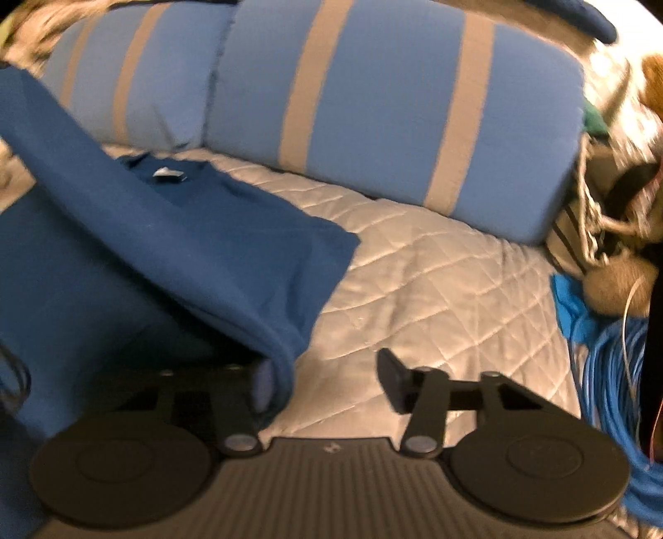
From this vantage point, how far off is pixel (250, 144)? 43.6 centimetres.
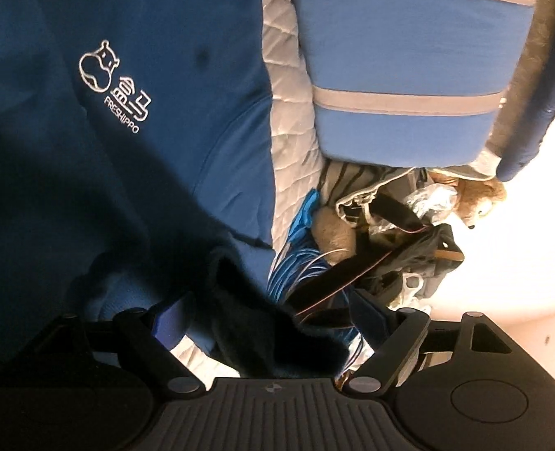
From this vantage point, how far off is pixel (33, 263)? 9.9 centimetres.
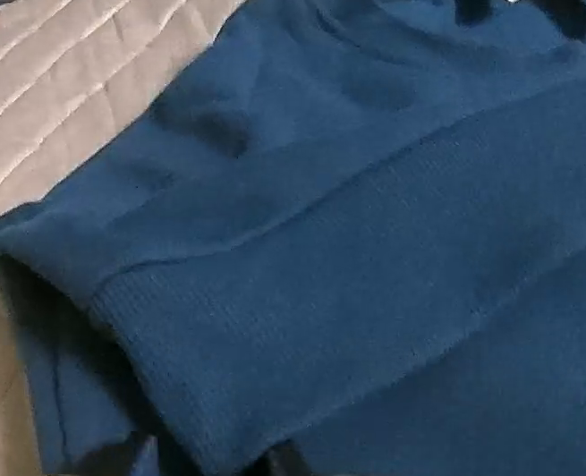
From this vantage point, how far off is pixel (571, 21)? 30.4 centimetres.
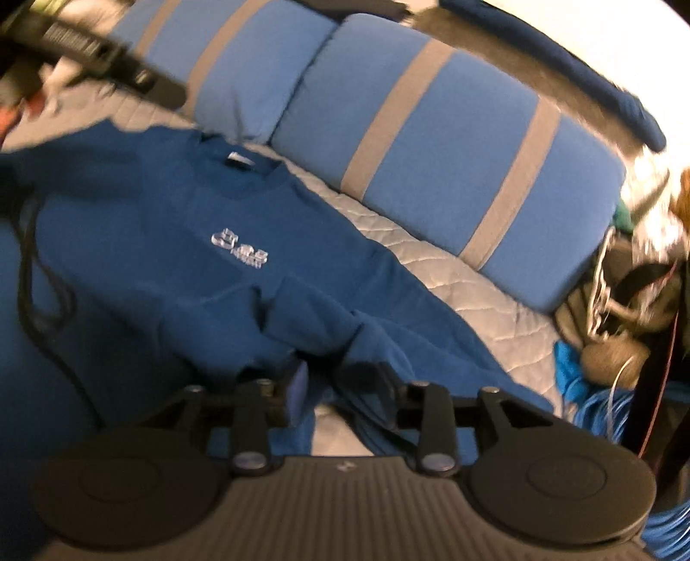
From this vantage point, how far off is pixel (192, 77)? 47.1 centimetres.
